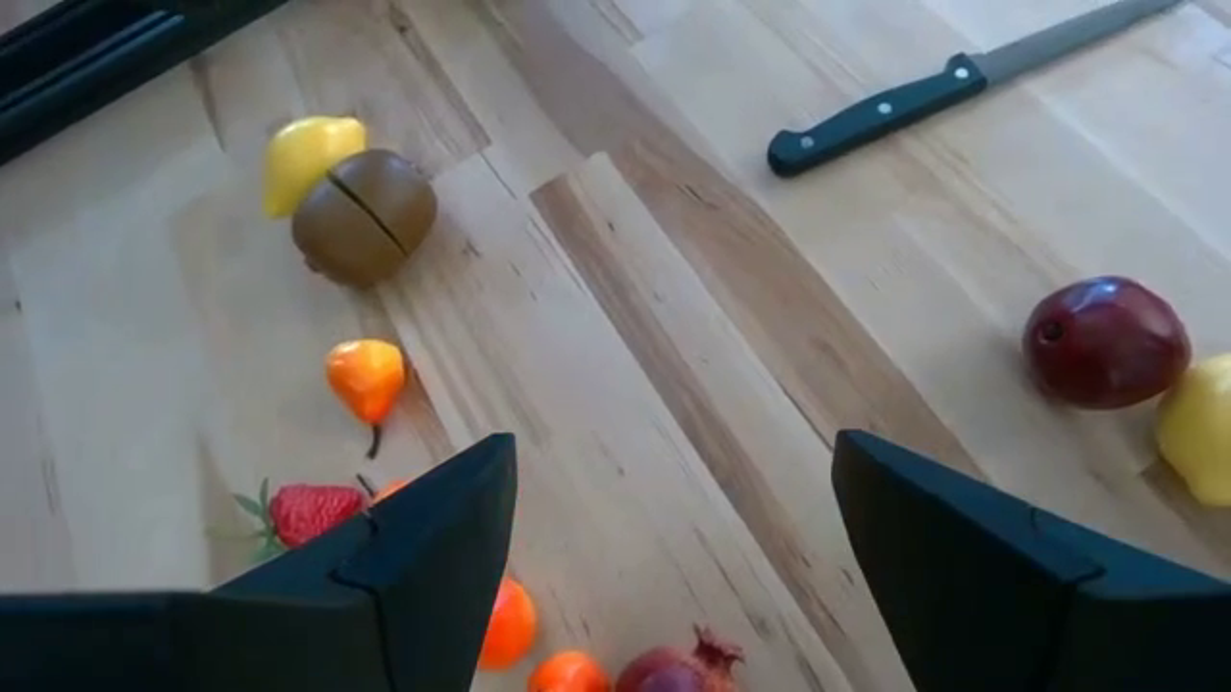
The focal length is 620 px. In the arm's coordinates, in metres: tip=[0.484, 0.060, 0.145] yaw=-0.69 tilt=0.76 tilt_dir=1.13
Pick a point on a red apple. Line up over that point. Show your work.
Red apple: at (1106, 341)
Spot straight below the gripper: (739, 527)
Offset right in the image ≈ 0.130 m
Offset up in the image ≈ 0.057 m
Image right, in the arm's axes = (cos(yaw), sin(yaw)) = (cos(-0.69), sin(-0.69)) = (0.771, -0.637)
Image up, in the arm's axes = (-sin(yaw), cos(yaw)) = (0.637, 0.771)
Move = offset right × image right + offset up × image up = 0.130 × (0.771, -0.637) + 0.057 × (0.637, 0.771) = (0.137, -0.039) m
New position = tip + move = (0.484, 0.060) + (0.137, -0.039) = (0.621, 0.021) m
Length of the move = √(0.137² + (-0.039)²) = 0.142 m
Lined up already (within 0.02 m)? 0.142 ≥ 0.02, so no
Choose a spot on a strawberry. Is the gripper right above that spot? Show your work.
Strawberry: at (306, 510)
Spot straight below the gripper: (739, 527)
Offset right in the image ≈ -0.168 m
Offset up in the image ≈ 0.005 m
Image right, in the arm's axes = (cos(yaw), sin(yaw)) = (cos(-0.69), sin(-0.69)) = (0.771, -0.637)
Image up, in the arm's axes = (-sin(yaw), cos(yaw)) = (0.637, 0.771)
Move = offset right × image right + offset up × image up = -0.168 × (0.771, -0.637) + 0.005 × (0.637, 0.771) = (-0.126, 0.111) m
New position = tip + move = (0.484, 0.060) + (-0.126, 0.111) = (0.358, 0.171) m
Length of the move = √((-0.126)² + 0.111²) = 0.168 m
Lined up (within 0.02 m)? 0.168 ≥ 0.02, so no
